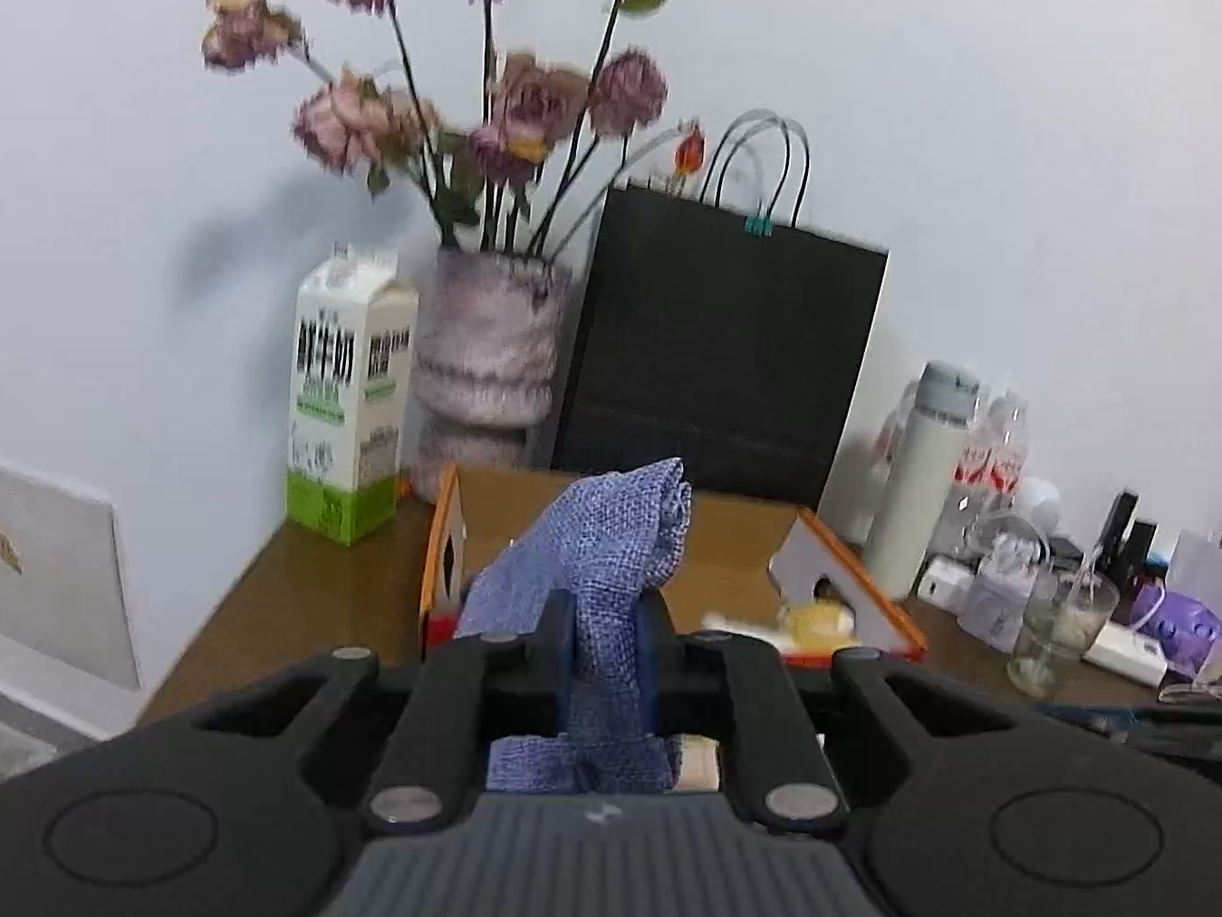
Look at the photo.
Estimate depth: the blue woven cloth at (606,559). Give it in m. Roughly 0.129 m from the viewpoint.
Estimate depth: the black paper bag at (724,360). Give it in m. Roughly 0.582 m from the viewpoint.
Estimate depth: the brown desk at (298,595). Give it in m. Roughly 0.430 m from the viewpoint.
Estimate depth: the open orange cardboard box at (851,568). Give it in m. Roughly 0.505 m from the viewpoint.
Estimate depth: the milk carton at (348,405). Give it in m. Roughly 0.472 m from the viewpoint.
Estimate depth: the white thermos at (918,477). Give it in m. Roughly 0.583 m from the viewpoint.
